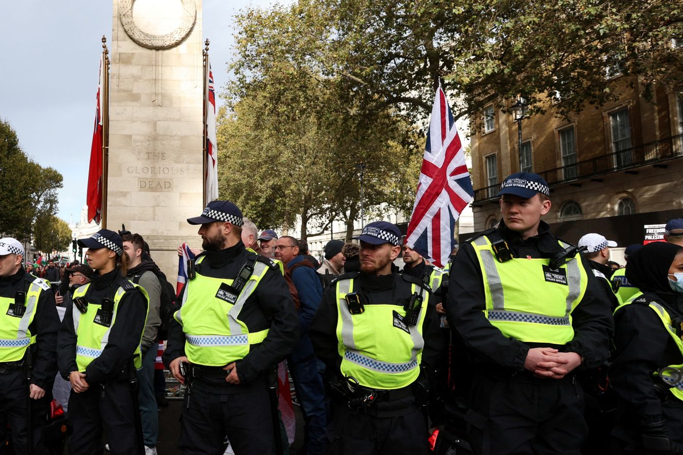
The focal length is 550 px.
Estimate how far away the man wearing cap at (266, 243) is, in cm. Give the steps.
Endpoints: (269, 229), (269, 258)
Actual size ~ 36.0 cm
Size in pixels = 258 - 229 = 29 px
Distance from the camera = focal length * actual size / size in pixels = 550 * 36.0 / 29 = 682.8 cm
